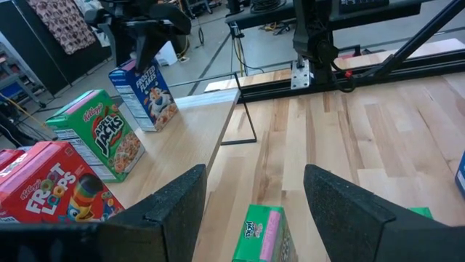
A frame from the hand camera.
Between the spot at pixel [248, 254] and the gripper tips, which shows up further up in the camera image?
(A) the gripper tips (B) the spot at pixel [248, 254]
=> A
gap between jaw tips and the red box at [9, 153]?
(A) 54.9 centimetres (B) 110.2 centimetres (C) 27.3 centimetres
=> C
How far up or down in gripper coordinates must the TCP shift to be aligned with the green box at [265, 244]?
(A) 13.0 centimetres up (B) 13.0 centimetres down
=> B
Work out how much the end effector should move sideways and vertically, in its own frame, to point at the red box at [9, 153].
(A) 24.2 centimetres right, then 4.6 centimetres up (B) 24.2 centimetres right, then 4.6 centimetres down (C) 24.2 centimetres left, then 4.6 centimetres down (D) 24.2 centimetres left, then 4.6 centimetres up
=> C
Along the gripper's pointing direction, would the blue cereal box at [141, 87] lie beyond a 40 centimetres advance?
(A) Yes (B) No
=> B
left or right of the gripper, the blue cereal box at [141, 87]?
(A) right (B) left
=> B
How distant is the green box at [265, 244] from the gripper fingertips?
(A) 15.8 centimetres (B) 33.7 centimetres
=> A
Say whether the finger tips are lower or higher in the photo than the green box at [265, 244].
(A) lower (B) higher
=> B
